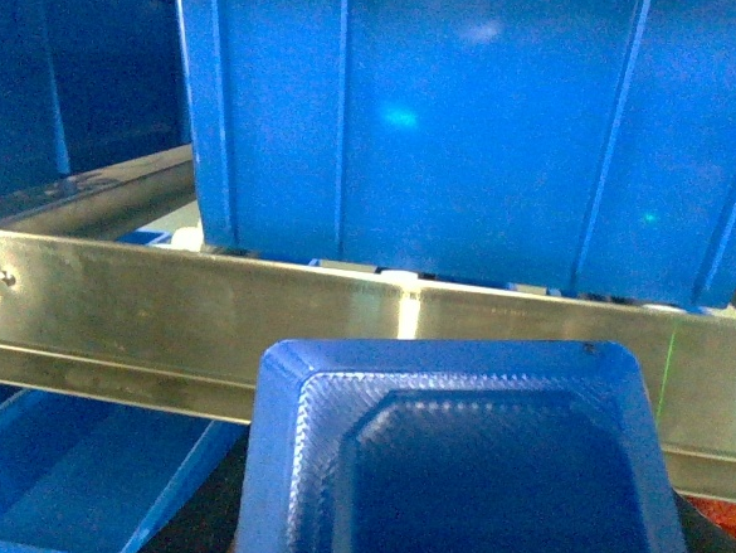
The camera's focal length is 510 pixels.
How far off is the spot at pixel [700, 539] from whoever took this picture?
The depth is 6.8 centimetres.
How far away does the spot at pixel [281, 376] sit from the point where this was shot?
The depth is 6.6 centimetres.
is the spot at pixel [505, 77] closer than 15 centimetres to the camera
Yes or no?
No.
Where along the depth axis is the spot at pixel [44, 48], counting from the camera?
35.7 centimetres from the camera.
Quick one: depth of the spot at pixel [461, 320]?
26.5 centimetres from the camera.
the depth at the spot at pixel [276, 508]?
Somewhere near 6.1 centimetres.
Where along the depth axis is the spot at pixel [440, 428], counting from the camera?
Its depth is about 6.4 centimetres.
I'd like to know the distance between the spot at pixel [461, 320] and the spot at pixel [44, 48].
Roughly 33.6 centimetres.
